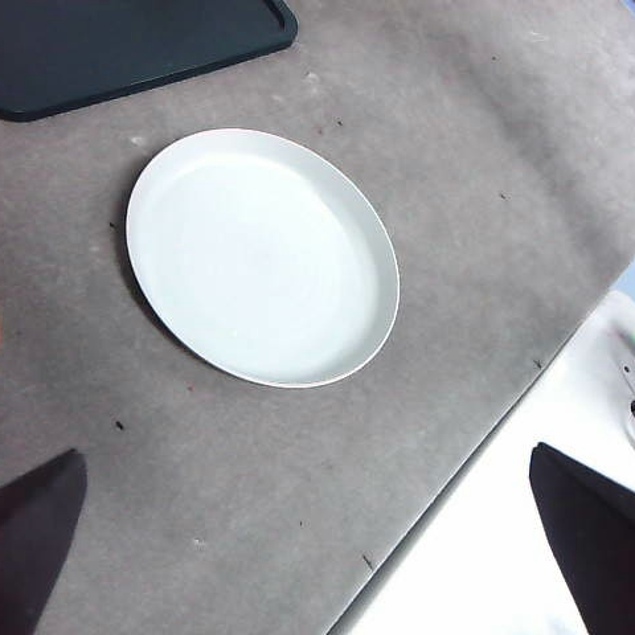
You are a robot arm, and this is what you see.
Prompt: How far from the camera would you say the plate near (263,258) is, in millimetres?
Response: 398 millimetres

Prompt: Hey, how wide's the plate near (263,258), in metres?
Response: 0.188 metres

